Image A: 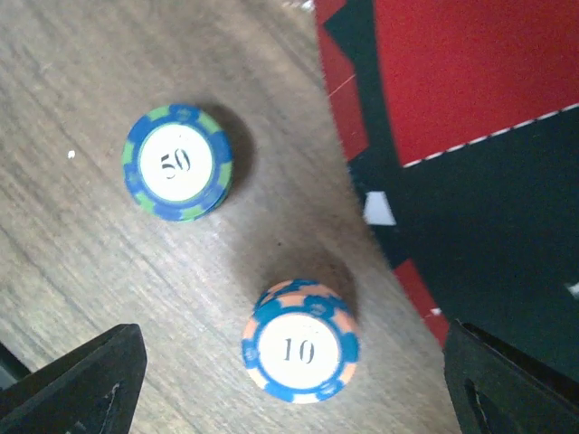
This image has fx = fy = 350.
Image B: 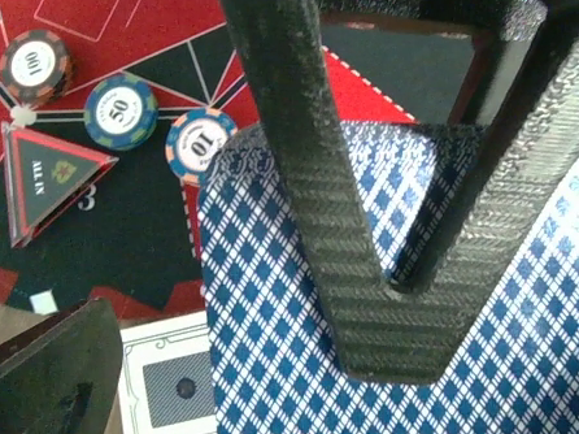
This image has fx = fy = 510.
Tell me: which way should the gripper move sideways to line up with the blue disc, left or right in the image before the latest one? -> left
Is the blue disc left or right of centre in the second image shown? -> left
